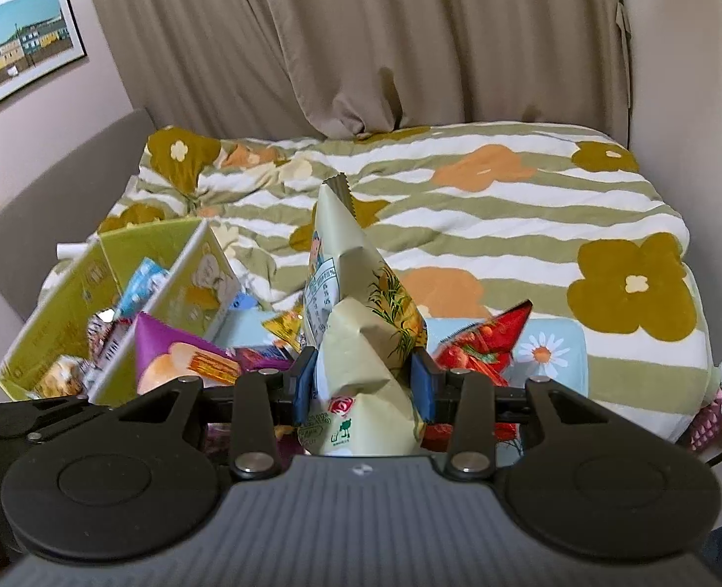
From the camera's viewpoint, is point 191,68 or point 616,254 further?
point 191,68

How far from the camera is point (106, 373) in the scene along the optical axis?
0.261 meters

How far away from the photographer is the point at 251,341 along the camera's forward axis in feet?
1.370

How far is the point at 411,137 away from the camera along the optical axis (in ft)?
3.497

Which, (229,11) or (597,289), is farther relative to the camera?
(229,11)

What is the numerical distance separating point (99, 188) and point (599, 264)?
1.659 metres

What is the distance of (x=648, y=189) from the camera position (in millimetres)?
658

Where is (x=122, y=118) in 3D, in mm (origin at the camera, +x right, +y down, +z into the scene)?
(-1070, -766, 1251)

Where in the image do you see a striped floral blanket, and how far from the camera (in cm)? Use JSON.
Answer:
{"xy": [504, 202], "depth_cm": 75.3}

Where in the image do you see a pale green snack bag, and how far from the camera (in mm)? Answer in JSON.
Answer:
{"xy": [356, 311], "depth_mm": 115}

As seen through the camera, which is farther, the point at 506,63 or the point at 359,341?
the point at 506,63

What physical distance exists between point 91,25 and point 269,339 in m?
1.804

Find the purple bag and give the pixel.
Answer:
[179, 355]

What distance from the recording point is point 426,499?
51 mm

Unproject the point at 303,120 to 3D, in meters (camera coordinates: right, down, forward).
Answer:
(-0.227, -0.682, 1.328)

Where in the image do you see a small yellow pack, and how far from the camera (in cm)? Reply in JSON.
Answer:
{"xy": [285, 328], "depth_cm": 34.2}

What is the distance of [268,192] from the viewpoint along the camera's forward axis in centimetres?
105.2

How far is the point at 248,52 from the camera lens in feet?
3.702

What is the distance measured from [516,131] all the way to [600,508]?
1.151 metres

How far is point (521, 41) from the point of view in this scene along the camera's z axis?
867 millimetres

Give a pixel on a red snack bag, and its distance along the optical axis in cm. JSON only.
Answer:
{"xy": [484, 350], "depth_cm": 25.4}

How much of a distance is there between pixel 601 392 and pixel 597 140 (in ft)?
2.800

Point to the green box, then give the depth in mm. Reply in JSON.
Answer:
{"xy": [85, 281], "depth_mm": 442}
